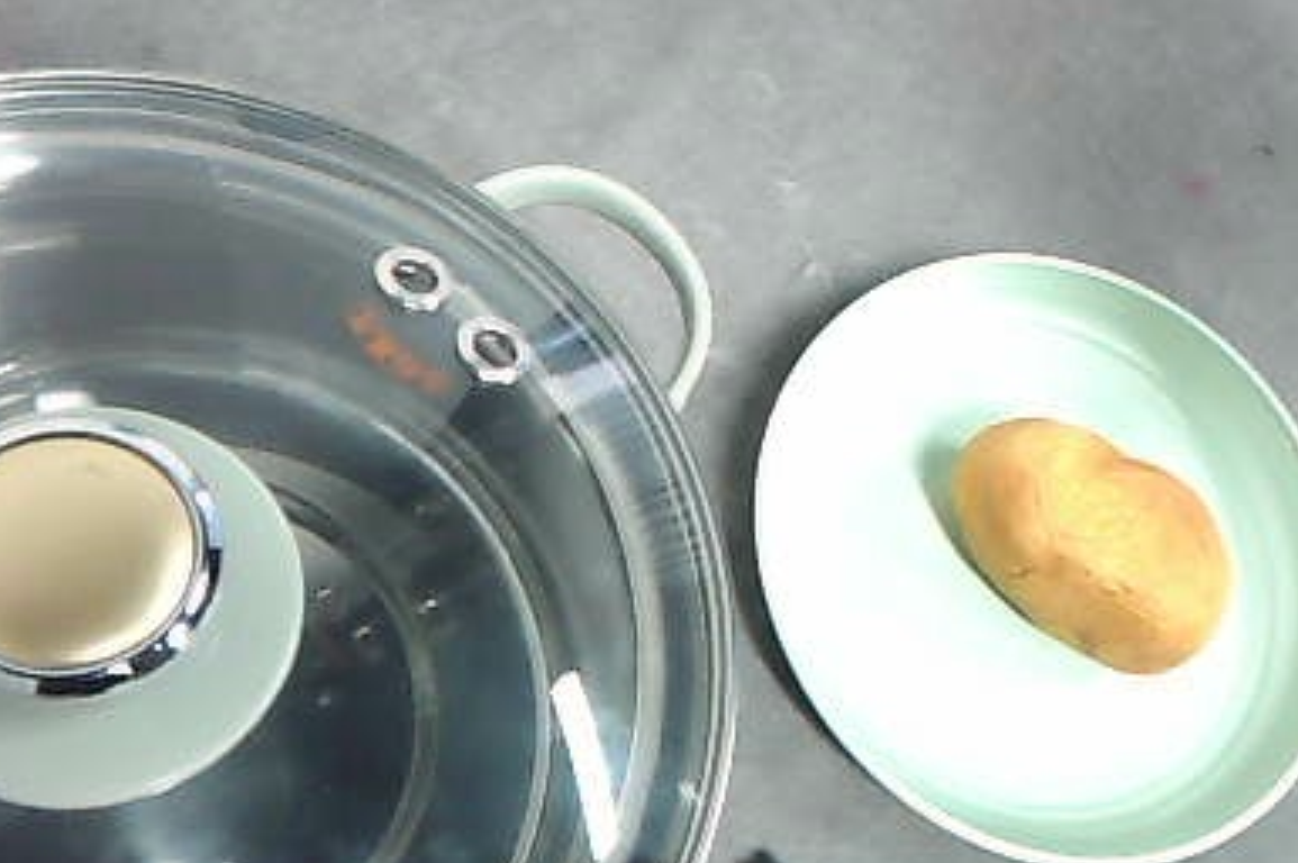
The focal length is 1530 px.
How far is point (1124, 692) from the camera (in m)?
0.504
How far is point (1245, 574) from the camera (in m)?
0.530
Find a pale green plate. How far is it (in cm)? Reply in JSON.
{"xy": [1060, 760], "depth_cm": 49.1}
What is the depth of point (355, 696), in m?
0.400
